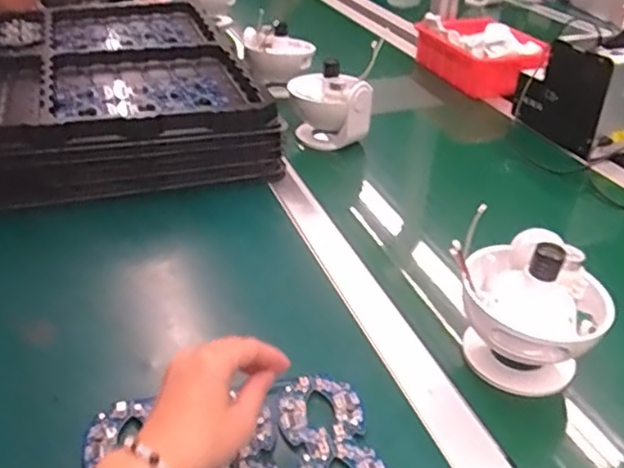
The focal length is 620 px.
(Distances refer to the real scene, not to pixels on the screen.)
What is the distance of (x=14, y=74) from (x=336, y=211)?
1.658ft

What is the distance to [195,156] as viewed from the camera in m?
0.752

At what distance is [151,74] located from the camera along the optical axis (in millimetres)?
932

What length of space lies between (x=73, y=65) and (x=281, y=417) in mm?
685

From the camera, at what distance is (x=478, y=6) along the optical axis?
1.841m

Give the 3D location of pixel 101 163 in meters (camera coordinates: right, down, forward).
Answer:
(-0.244, -0.082, 0.719)

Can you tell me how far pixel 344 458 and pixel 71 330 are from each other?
0.292 meters

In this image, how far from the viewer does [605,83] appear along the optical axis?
2.748 ft

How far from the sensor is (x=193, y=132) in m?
0.735

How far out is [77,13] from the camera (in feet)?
3.887

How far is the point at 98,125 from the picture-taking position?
71.1 centimetres

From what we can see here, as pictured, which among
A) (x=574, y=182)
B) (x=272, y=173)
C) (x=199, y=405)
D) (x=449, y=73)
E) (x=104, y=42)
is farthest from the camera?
(x=449, y=73)

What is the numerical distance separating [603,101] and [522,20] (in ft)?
4.416

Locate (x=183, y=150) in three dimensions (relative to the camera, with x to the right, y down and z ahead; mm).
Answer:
(-153, -100, 742)

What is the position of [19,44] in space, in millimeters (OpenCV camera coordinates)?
(-484, -313, 1028)

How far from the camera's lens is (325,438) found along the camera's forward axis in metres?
0.452

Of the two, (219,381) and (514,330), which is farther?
(514,330)

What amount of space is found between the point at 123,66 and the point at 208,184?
0.303m

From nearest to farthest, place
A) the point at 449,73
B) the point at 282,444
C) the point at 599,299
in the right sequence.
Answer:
the point at 282,444
the point at 599,299
the point at 449,73

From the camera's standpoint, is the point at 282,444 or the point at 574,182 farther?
the point at 574,182

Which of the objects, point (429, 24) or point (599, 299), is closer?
point (599, 299)

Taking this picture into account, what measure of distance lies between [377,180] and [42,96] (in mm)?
974

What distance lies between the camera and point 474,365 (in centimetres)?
54.4
